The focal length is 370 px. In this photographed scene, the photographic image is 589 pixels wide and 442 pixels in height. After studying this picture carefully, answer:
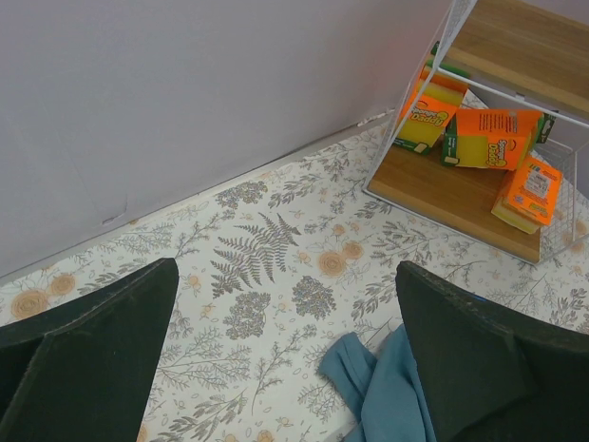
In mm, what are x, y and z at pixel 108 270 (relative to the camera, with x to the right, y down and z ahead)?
(-222, 59, 440)

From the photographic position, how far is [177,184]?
482 millimetres

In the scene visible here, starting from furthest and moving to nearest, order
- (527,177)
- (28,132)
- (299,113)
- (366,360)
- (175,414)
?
1. (527,177)
2. (299,113)
3. (366,360)
4. (175,414)
5. (28,132)

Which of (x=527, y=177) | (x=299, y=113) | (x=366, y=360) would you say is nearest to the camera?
(x=366, y=360)

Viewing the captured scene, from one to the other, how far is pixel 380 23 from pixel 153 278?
18.97 inches

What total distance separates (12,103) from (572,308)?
0.700 metres

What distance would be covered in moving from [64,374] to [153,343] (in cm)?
5.0

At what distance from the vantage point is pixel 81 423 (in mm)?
81

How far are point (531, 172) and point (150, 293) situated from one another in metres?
0.610

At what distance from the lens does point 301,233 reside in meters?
0.509

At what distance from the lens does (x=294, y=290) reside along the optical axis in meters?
0.468

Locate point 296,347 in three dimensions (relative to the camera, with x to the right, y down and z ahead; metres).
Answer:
(0.003, 0.148, 0.435)

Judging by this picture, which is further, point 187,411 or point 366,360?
point 366,360

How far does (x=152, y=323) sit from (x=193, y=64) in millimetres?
311

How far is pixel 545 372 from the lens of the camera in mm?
63

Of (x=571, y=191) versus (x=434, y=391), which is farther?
(x=571, y=191)

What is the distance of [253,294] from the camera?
45.6 centimetres

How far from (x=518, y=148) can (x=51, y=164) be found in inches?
23.35

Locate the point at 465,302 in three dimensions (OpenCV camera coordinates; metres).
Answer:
(0.045, 0.021, 0.097)

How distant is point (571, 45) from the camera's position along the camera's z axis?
17.37 inches

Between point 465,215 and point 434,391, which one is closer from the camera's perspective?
point 434,391

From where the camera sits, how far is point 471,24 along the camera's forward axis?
1.406ft

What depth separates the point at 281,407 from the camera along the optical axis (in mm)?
401
